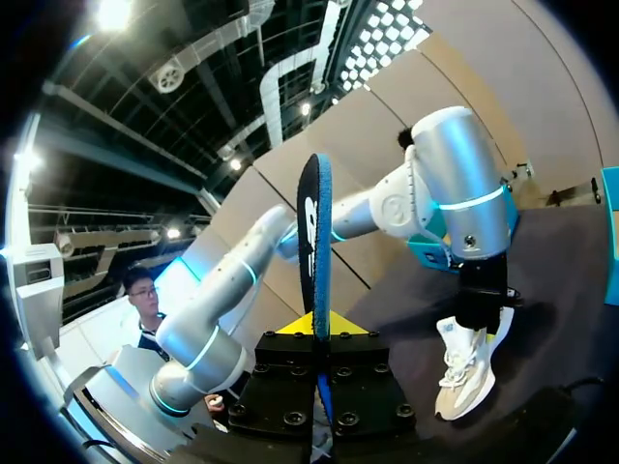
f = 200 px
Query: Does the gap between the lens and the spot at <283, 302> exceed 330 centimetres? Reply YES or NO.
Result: NO.
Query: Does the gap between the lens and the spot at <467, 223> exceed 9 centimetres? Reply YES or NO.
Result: YES.
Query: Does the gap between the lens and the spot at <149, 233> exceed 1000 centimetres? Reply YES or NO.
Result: NO.
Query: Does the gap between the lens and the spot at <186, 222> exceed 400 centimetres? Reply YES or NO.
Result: YES.
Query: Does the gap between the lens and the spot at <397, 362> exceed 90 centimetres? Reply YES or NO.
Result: NO.
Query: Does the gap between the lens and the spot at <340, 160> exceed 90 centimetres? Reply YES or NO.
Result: YES.
